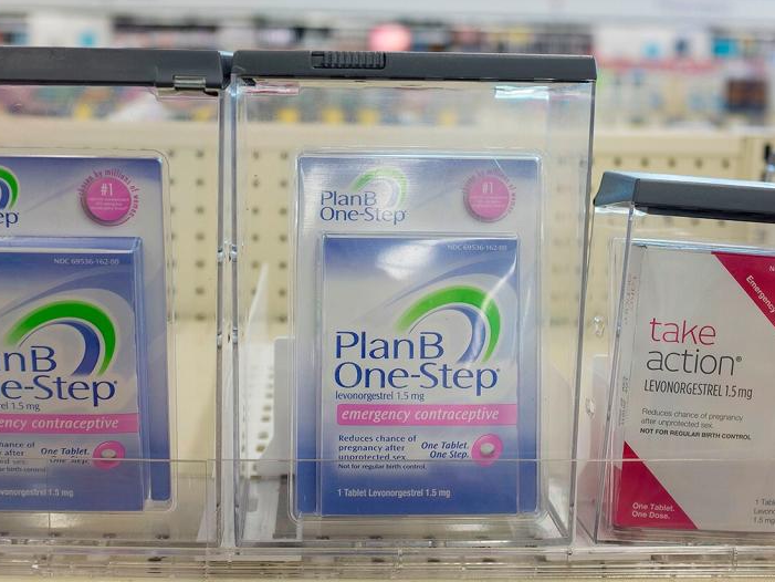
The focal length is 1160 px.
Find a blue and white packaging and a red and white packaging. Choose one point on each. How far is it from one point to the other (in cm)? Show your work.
Blue and white packaging: pixel (417, 335), depth ≈ 52.8 cm
Red and white packaging: pixel (718, 390), depth ≈ 53.2 cm
Gap in the image plane ≈ 14.0 cm
Depth gap = 53.2 - 52.8 = 0.4 cm
Straight-line distance = √(gap in the image plane² + depth gap²) = √(14.0² + 0.4²) = 14.0 cm
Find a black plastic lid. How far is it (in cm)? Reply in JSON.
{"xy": [43, 65], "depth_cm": 51.4}
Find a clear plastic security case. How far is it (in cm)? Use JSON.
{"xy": [59, 232], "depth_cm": 52.1}
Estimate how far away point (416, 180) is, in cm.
52.6
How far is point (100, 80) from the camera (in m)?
0.515
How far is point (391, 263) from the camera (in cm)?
52.2
